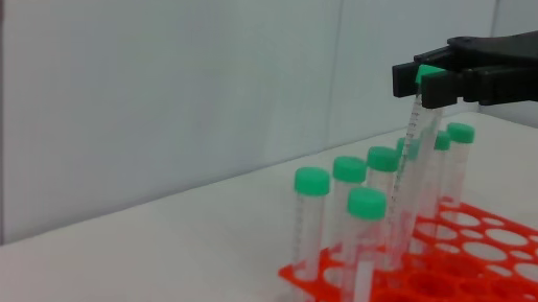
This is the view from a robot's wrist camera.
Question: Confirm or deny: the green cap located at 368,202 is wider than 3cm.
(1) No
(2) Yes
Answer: 1

